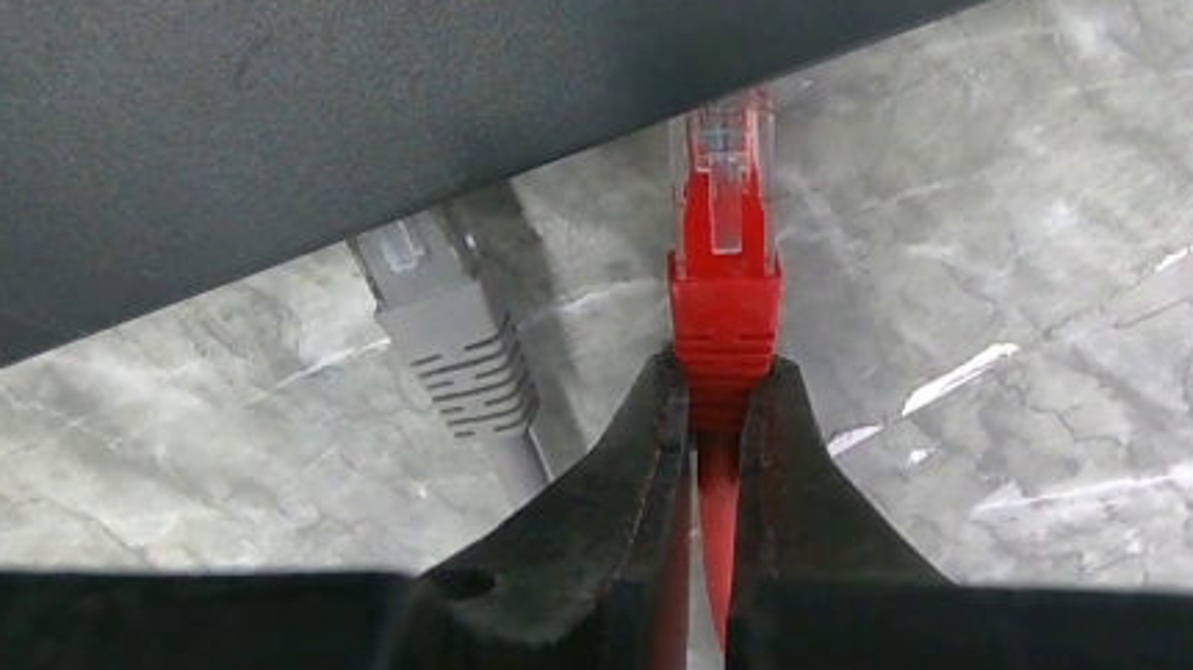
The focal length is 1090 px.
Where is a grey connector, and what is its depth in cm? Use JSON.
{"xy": [444, 322], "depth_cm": 12.7}
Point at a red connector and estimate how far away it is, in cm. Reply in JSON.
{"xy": [726, 283], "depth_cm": 12.8}
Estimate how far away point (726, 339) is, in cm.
13.1
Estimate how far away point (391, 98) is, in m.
0.108
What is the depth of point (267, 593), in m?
0.034
